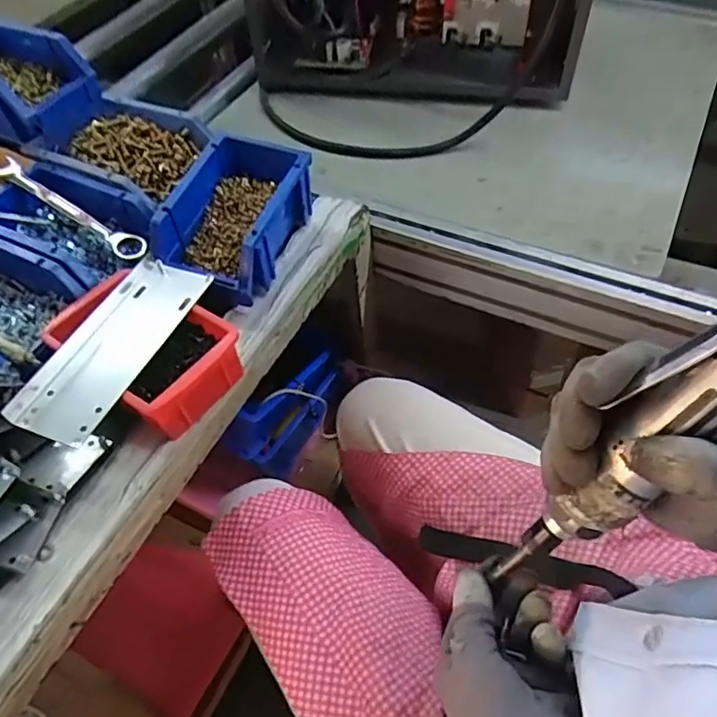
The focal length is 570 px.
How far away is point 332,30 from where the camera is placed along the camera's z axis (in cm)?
79.8

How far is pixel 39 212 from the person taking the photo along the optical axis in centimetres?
59.5

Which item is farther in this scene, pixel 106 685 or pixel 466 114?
pixel 466 114

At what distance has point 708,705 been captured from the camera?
0.709 feet

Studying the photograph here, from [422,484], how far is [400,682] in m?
0.192

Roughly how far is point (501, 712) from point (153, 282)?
1.363 ft

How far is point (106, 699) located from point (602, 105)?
1.053 m

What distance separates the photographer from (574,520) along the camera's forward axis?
303 mm

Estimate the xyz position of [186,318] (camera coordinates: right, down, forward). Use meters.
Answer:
(-0.143, -0.033, 0.485)

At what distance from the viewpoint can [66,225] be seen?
59.1 centimetres

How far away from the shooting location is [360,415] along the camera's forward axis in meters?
0.618

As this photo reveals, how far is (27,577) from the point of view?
1.315 feet

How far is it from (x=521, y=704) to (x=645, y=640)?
74 millimetres

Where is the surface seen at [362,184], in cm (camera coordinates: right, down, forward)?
(0.6, -22.4, 75.3)

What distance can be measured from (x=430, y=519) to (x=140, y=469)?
277 millimetres

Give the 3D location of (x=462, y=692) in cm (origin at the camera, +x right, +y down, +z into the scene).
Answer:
(5.6, 18.1, 30.1)

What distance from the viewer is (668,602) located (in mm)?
308

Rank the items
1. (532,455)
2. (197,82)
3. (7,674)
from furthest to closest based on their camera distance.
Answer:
(197,82) → (532,455) → (7,674)

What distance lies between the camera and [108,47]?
1472 mm

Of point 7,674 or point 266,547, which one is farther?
point 266,547

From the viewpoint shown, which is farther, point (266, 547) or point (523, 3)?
point (523, 3)

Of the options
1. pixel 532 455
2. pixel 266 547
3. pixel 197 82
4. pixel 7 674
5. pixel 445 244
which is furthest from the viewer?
pixel 197 82

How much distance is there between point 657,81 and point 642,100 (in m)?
0.034
